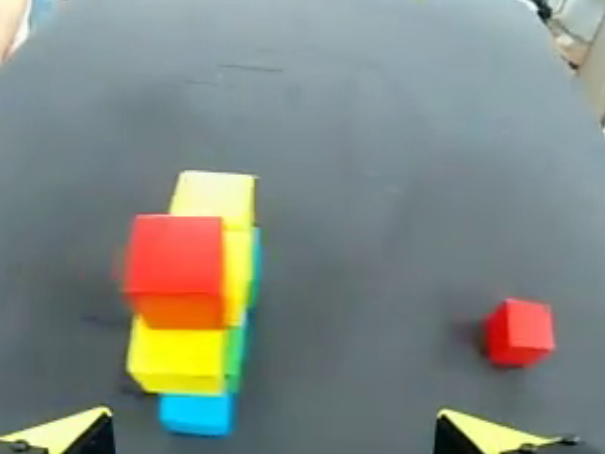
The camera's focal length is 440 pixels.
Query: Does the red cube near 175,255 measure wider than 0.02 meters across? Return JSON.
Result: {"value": true}
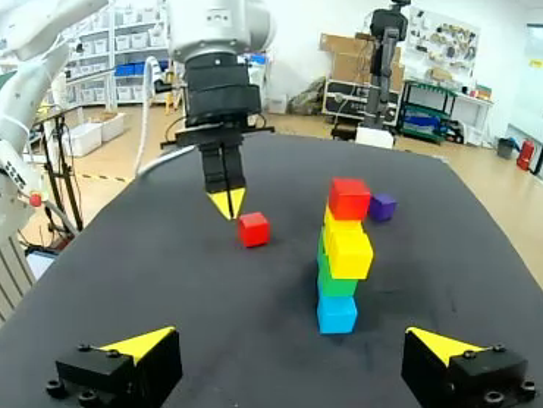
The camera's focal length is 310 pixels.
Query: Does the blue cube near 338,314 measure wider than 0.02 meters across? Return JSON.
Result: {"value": true}
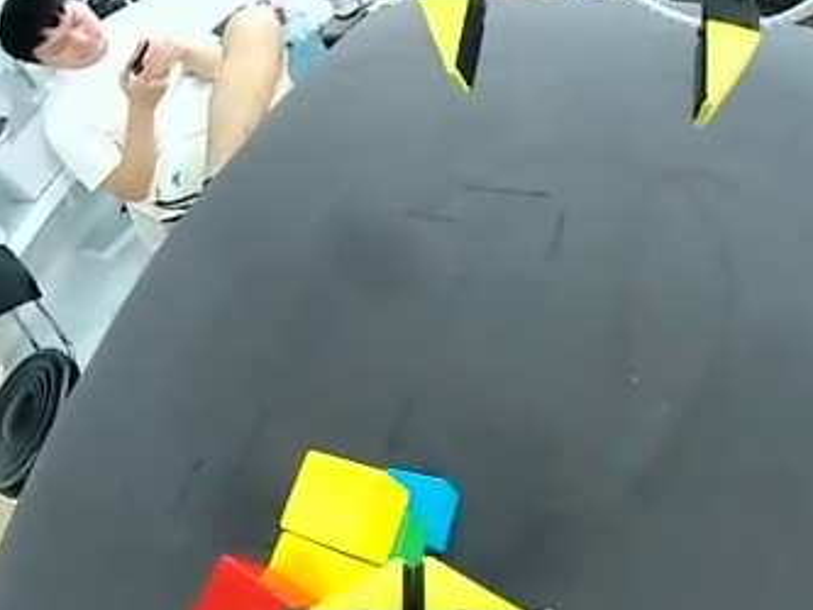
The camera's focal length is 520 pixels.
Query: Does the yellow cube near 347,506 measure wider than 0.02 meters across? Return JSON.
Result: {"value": true}
